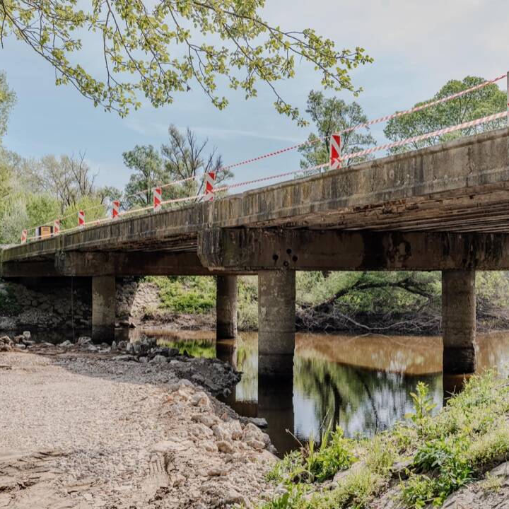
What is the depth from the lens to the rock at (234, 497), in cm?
539.5
